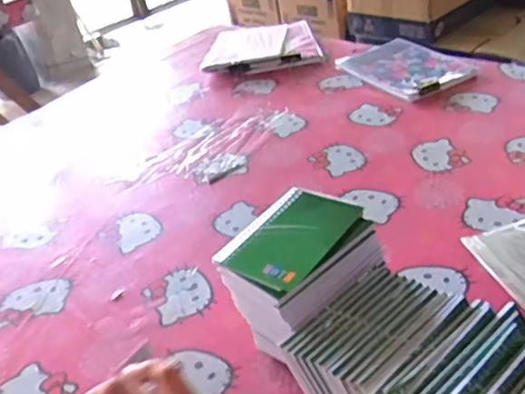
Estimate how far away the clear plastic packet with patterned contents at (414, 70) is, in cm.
112.1
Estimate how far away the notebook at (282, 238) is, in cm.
58.5
